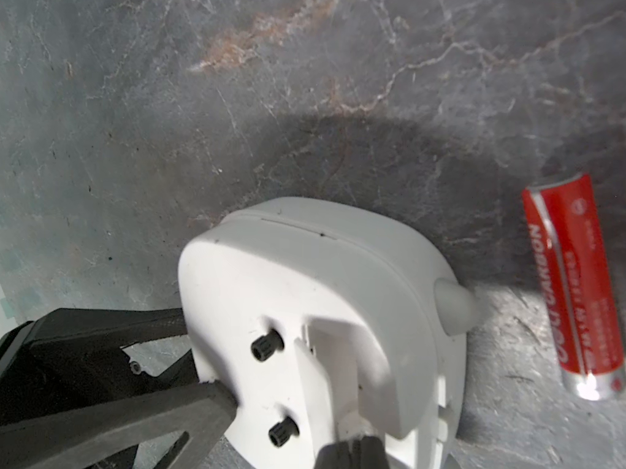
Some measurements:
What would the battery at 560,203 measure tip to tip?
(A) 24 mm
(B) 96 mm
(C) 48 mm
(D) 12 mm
C
